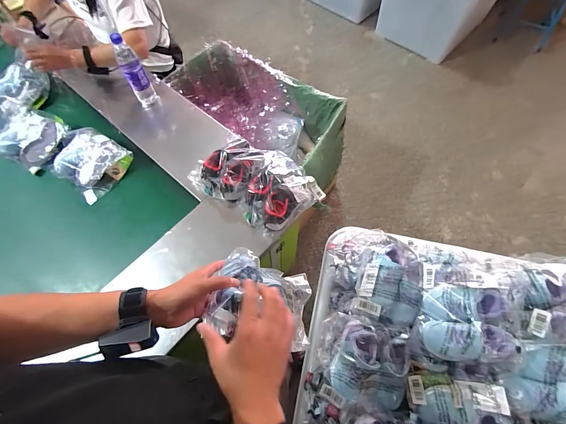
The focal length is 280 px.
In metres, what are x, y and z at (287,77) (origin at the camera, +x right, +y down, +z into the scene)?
(0.019, -0.574, 1.192)

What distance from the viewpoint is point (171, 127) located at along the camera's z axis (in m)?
1.047

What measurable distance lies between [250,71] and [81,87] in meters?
0.684

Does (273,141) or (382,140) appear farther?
(382,140)

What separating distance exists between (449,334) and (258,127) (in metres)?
1.115

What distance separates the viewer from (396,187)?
1.655 m

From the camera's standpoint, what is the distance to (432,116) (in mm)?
1911

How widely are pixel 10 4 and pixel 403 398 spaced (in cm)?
216.9

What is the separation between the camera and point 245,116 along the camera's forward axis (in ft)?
4.594

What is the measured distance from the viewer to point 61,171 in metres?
0.865

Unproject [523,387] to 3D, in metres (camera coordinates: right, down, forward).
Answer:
(0.444, 0.325, 0.515)

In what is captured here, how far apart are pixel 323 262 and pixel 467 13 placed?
2.160 m

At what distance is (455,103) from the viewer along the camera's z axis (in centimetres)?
197.0

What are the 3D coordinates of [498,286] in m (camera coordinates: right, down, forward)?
(0.419, 0.146, 0.543)

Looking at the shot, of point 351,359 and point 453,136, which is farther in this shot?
point 453,136

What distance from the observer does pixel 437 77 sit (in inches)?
81.73

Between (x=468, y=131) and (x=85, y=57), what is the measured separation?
2129mm

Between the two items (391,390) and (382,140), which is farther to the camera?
(382,140)

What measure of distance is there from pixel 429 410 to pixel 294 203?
1.707 ft

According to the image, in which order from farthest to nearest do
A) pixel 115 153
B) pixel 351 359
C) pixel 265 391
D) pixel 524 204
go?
1. pixel 524 204
2. pixel 115 153
3. pixel 351 359
4. pixel 265 391

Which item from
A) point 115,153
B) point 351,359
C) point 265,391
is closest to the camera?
point 265,391

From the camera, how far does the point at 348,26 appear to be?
2352 millimetres

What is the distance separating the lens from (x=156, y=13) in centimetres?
108.7
